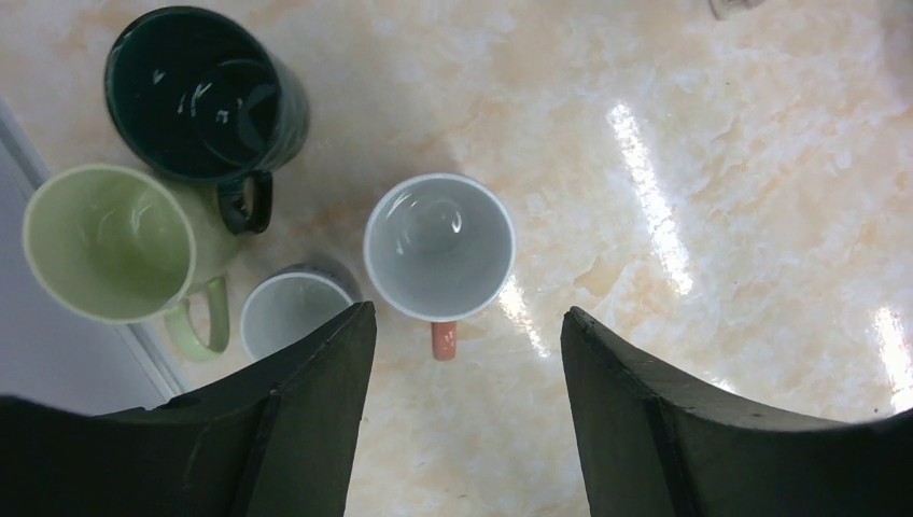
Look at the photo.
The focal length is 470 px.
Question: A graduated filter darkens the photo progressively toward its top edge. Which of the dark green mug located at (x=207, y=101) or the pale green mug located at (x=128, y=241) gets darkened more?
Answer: The dark green mug

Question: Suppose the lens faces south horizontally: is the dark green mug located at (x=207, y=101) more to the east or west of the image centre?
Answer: East

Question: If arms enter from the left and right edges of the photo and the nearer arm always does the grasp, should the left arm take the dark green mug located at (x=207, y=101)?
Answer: Yes

